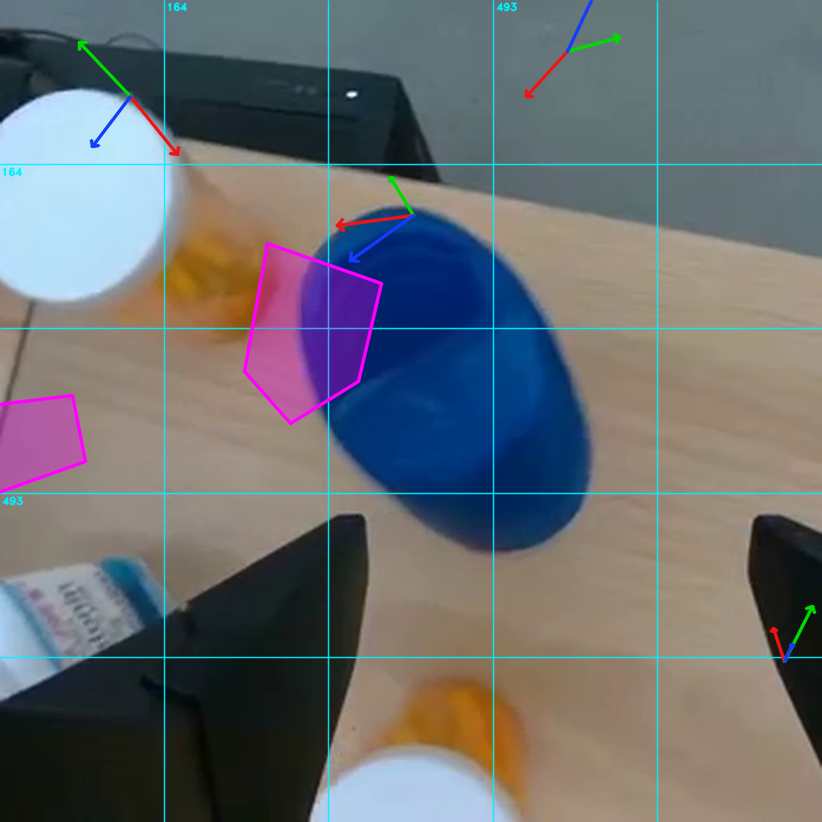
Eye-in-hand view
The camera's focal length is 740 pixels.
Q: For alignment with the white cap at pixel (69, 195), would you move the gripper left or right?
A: left
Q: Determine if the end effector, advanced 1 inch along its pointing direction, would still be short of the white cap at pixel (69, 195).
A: yep
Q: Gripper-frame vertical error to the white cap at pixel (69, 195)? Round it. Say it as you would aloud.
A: up by two inches
